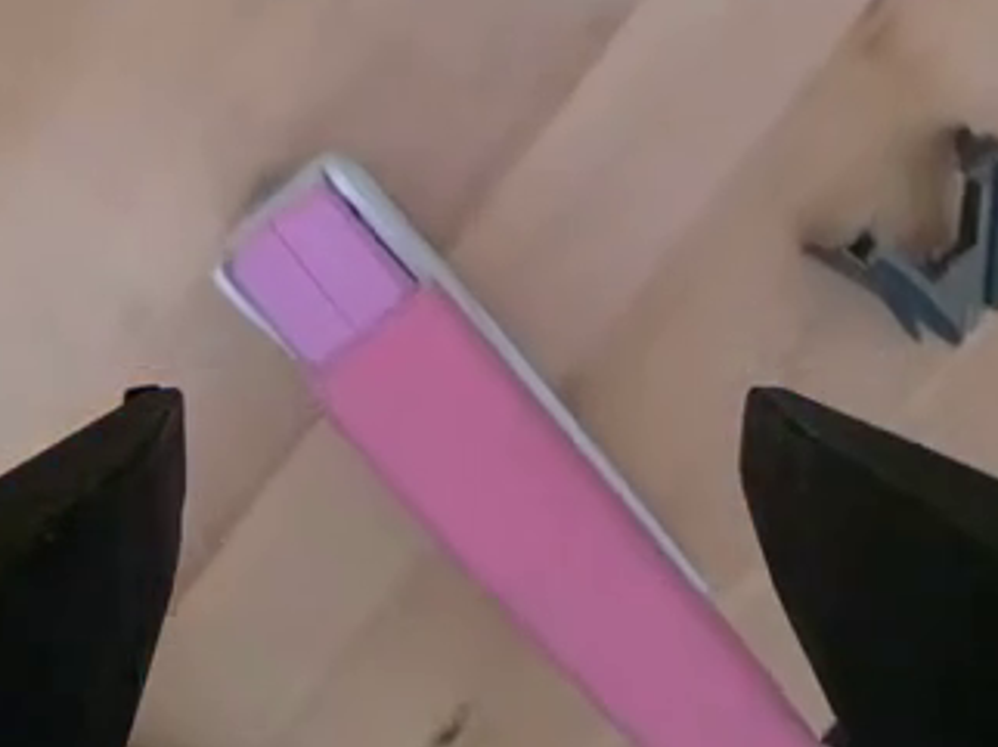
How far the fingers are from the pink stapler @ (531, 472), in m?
0.073 m
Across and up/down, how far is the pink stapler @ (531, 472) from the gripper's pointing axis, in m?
0.016 m to the right, 0.040 m down
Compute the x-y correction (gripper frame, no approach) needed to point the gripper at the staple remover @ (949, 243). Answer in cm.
12.9 cm to the right, 2.3 cm down
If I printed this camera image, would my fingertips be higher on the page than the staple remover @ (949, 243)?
no
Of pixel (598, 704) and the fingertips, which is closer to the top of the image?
the fingertips
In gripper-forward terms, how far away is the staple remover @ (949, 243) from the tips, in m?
0.137 m
